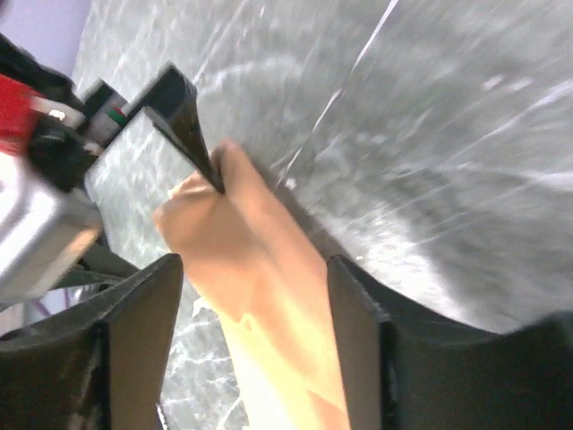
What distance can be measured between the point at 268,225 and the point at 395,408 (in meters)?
0.168

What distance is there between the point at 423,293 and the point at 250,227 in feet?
0.368

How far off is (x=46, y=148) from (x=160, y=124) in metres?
0.077

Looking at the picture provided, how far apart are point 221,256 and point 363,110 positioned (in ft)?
0.437

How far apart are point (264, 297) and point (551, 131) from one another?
0.167 metres

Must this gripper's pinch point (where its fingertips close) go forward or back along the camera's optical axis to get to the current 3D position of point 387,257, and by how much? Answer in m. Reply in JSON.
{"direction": "forward", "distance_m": 0.047}

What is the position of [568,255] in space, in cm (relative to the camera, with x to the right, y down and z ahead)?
(10.2, 1.5, 14.4)

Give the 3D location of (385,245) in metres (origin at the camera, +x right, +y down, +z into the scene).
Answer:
(0.049, 0.015, 0.197)

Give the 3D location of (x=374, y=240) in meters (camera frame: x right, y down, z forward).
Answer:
(0.045, 0.013, 0.201)

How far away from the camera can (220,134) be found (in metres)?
0.303

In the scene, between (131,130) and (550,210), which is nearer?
(550,210)

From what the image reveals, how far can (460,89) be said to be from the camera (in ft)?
0.567

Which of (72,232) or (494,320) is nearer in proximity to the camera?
(72,232)

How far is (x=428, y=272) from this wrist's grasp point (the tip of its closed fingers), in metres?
0.084

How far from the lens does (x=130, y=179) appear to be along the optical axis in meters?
0.429

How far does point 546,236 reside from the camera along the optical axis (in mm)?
149

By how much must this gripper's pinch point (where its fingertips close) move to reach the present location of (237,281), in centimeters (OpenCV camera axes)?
(-2.0, 2.6, 10.7)

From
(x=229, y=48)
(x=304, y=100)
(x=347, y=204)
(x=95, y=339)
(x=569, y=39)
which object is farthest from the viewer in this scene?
(x=229, y=48)

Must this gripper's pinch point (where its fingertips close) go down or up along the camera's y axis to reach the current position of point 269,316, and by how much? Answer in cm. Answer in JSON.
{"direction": "down", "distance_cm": 4.3}

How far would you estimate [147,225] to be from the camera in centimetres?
39.1

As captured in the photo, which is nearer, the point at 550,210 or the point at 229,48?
the point at 550,210

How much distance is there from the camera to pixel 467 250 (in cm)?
16.9

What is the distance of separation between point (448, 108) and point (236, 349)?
19.1cm

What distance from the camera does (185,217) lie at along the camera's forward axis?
278mm

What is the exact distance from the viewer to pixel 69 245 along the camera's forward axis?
127 mm

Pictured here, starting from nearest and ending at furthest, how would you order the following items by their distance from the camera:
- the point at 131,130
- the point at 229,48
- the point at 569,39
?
the point at 569,39 → the point at 229,48 → the point at 131,130

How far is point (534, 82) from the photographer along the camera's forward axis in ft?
0.503
